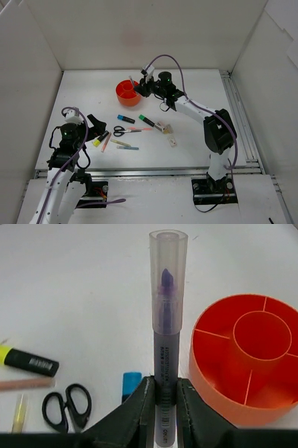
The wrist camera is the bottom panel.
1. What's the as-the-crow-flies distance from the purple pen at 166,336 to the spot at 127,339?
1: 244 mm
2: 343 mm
2
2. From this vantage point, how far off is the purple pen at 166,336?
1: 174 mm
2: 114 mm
2
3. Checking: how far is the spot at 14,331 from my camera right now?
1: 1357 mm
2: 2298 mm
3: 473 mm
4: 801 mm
3
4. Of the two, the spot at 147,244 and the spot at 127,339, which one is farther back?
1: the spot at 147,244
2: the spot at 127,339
1
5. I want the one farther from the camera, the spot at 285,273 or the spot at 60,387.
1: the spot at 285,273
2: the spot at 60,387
1
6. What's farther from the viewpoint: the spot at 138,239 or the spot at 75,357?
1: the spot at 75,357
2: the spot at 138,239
2
